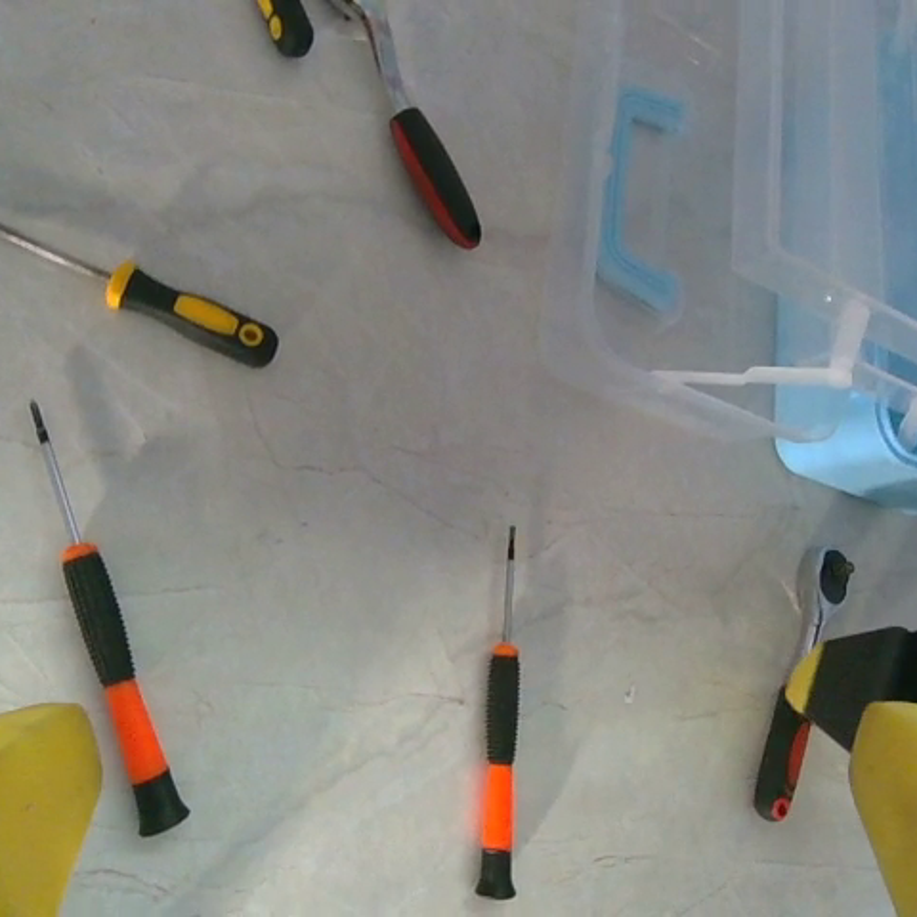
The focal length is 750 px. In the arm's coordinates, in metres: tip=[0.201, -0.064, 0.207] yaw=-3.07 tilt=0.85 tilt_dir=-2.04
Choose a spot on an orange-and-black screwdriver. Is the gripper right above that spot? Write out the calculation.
Orange-and-black screwdriver: pixel (159, 803)
Going straight down, the gripper lands at: (184, 683)
Error right in the picture: about -0.007 m
Error up in the picture: about -0.036 m
Picture right, in the arm's axes = (cos(yaw), sin(yaw)) = (cos(-3.07), sin(-3.07)) = (-0.997, -0.072)
Picture up, in the arm's axes = (-sin(yaw), cos(yaw)) = (0.072, -0.997)
Move = error right * picture right + error up * picture up = -0.007 * (-0.997, -0.072) + (-0.036) * (0.072, -0.997) = (0.004, 0.036) m
Goal = tip + move = (0.201, -0.064) + (0.004, 0.036) = (0.205, -0.028) m
Length of the move = sqrt(0.004^2 + 0.036^2) = 0.036 m
Lined up (within 0.02 m)? 0.036 >= 0.02, so no
